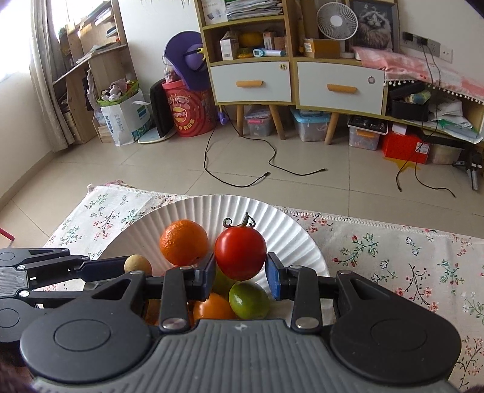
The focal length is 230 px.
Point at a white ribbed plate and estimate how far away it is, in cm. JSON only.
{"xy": [286, 239], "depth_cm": 17.5}
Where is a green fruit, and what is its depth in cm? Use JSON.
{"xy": [247, 299], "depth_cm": 13.9}
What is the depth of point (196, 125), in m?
1.168
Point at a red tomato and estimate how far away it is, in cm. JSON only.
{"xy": [241, 250], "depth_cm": 12.8}
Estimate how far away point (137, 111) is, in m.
1.259
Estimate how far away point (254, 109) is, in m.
1.018
